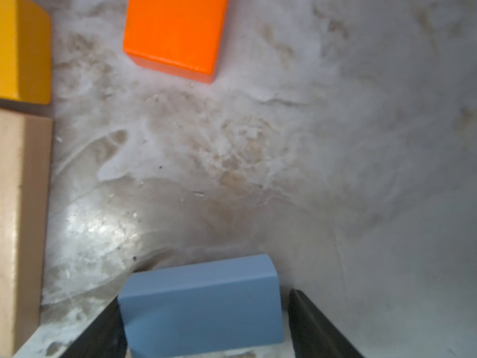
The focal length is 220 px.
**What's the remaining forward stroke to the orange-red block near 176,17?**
1.7 cm

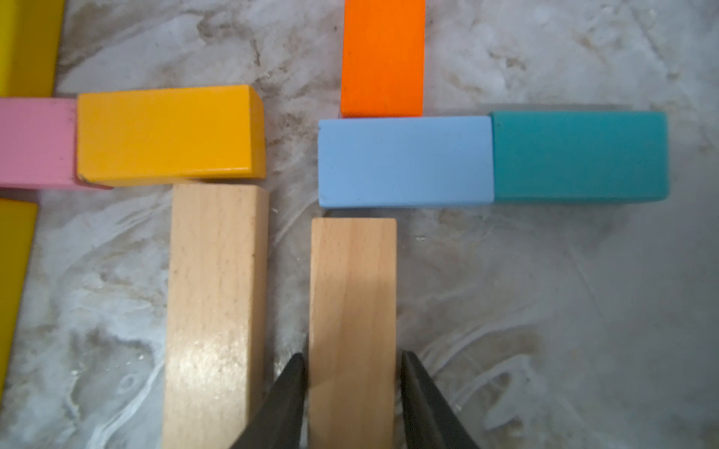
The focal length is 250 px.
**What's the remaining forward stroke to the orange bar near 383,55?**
4.1 cm

